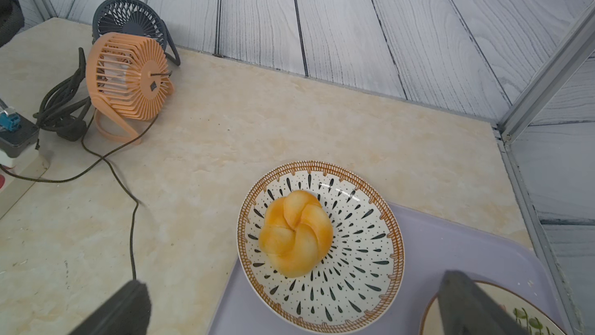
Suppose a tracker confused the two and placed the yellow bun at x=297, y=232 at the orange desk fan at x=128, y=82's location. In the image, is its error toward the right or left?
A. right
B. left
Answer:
B.
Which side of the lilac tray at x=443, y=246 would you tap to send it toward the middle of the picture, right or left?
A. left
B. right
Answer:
B.
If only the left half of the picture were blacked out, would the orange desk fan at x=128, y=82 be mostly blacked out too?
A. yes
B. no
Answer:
A.
